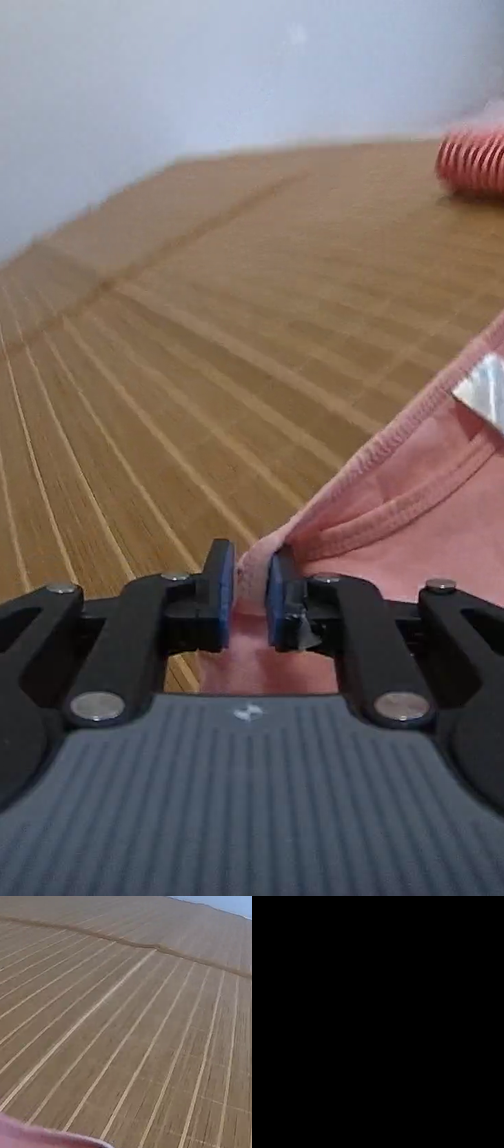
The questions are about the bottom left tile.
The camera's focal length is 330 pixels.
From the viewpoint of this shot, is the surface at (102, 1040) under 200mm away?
no

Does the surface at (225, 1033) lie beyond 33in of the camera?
no

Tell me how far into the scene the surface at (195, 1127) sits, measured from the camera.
The camera is 24.1cm from the surface at (195, 1127).

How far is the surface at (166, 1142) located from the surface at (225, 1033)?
Somewhere around 18.9cm.

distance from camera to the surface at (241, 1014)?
Estimated at 43.0cm.

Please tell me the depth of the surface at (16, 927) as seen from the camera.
It's 64.3cm away.

